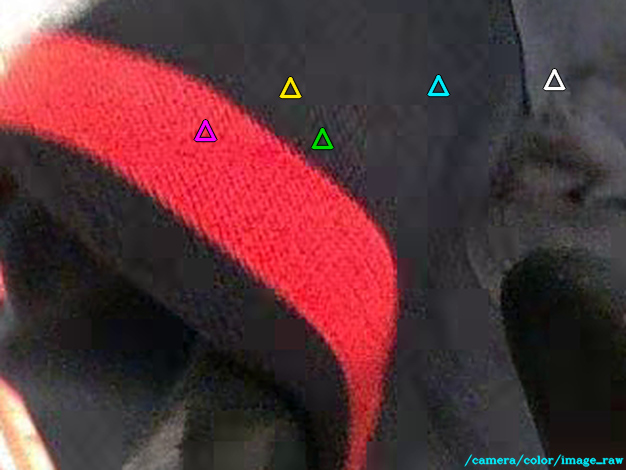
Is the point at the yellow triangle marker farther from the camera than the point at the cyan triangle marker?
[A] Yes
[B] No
[B]
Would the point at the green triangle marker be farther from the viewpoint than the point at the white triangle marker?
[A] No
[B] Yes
[A]
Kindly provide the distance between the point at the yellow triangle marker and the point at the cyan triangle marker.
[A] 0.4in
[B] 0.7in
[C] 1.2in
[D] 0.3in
[C]
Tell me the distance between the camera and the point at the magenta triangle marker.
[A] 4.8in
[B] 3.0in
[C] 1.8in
[B]
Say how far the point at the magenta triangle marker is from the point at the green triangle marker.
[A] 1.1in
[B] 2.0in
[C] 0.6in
[C]
